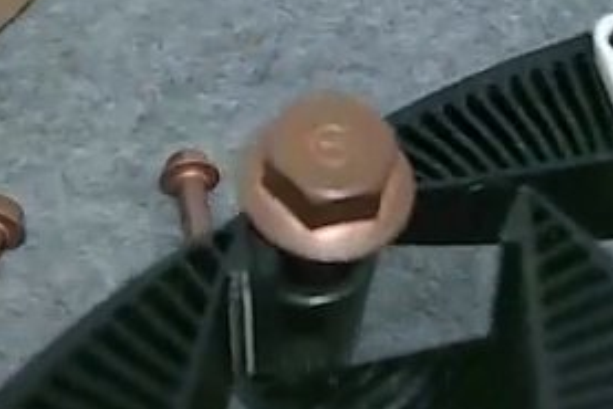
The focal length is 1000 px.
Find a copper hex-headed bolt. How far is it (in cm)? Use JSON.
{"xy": [328, 175], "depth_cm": 12.0}
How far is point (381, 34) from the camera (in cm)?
45.5
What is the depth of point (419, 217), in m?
0.15
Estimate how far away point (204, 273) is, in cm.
12.3
